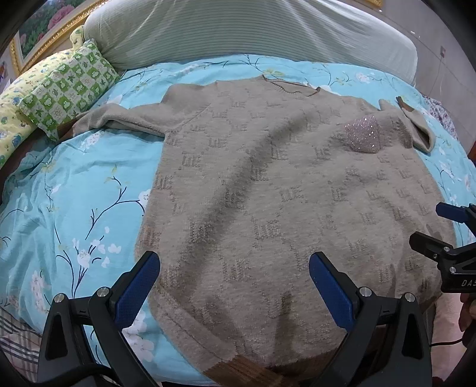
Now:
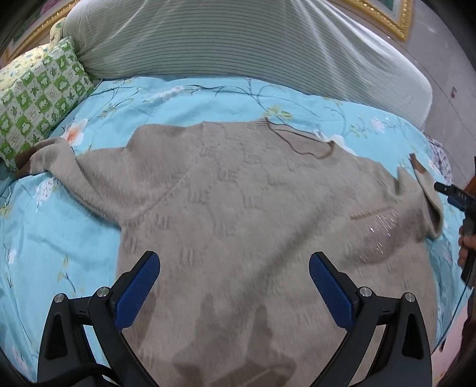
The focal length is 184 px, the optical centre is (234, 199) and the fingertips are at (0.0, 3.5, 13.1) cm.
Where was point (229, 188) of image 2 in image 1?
[240, 110]
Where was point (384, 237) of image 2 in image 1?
[366, 130]
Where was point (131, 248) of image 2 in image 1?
[172, 142]
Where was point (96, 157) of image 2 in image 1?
[138, 110]
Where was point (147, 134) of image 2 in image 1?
[179, 88]
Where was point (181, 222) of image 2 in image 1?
[209, 126]
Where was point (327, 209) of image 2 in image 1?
[314, 118]
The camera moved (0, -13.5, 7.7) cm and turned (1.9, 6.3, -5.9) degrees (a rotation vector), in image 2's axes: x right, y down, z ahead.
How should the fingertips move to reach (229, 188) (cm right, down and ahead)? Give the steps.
Match in image 1: (240, 110)
Lens distortion: too large to triangulate
Depth by eye ≈ 22.6 cm
Right of the camera = (x - centre x) * depth / focal length = (229 - 234) * 22.6 / 184 = -0.6 cm
Down from the camera = (y - centre y) * depth / focal length = (188 - 199) * 22.6 / 184 = -1.4 cm
Offset = (right, down, depth) - fingertips = (-0.6, -1.4, 22.6) - (0.0, 3.5, 13.1) = (-0.6, -4.9, 9.5) cm
Would the fingertips close on that exact spot? no
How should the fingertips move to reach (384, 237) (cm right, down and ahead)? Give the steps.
Match in image 1: (366, 130)
Lens distortion: too large to triangulate
Depth by eye ≈ 19.1 cm
Right of the camera ≈ 21.0 cm
Down from the camera ≈ 5.3 cm
Offset = (right, down, depth) - fingertips = (21.0, 5.3, 19.1) - (0.0, 3.5, 13.1) = (21.0, 1.8, 6.0) cm
Would the fingertips close on that exact spot? no
